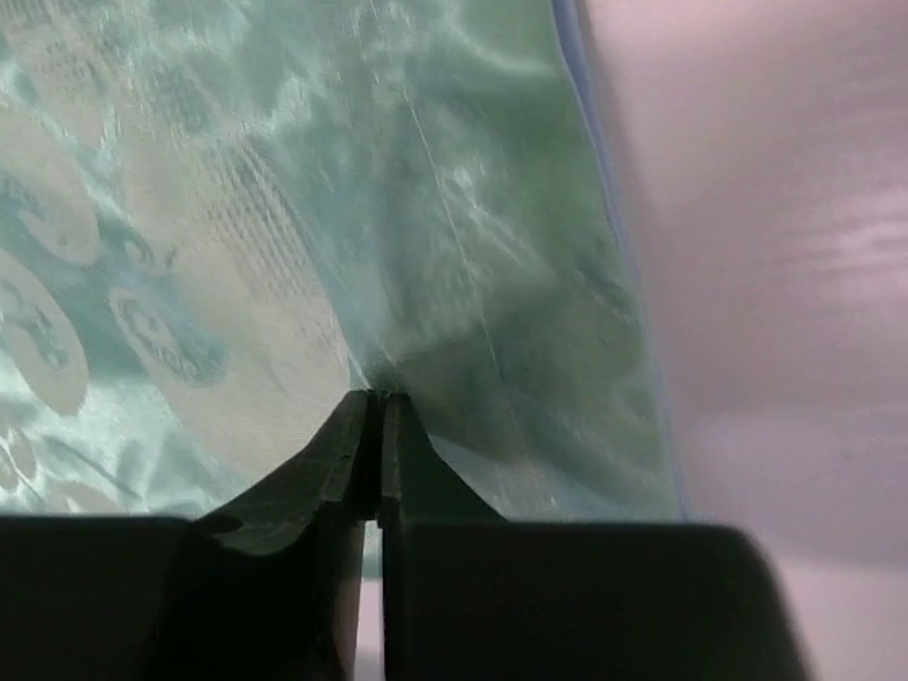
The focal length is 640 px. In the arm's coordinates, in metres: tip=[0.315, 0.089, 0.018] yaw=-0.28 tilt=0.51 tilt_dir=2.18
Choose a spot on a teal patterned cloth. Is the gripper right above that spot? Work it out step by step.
Teal patterned cloth: pixel (200, 188)
Where the gripper would land: (381, 404)
Error right in the picture ≈ -0.041 m
Error up in the picture ≈ 0.048 m
Picture right, in the arm's axes = (cos(yaw), sin(yaw)) = (cos(-0.28), sin(-0.28)) = (0.961, -0.276)
Picture up, in the arm's axes = (-sin(yaw), cos(yaw)) = (0.276, 0.961)
Move = error right × picture right + error up × picture up = -0.041 × (0.961, -0.276) + 0.048 × (0.276, 0.961) = (-0.026, 0.057) m
Goal = tip + move = (0.315, 0.089) + (-0.026, 0.057) = (0.289, 0.146) m
Distance to move = √((-0.026)² + 0.057²) = 0.063 m
Lined up (within 0.02 m)? 0.063 ≥ 0.02, so no
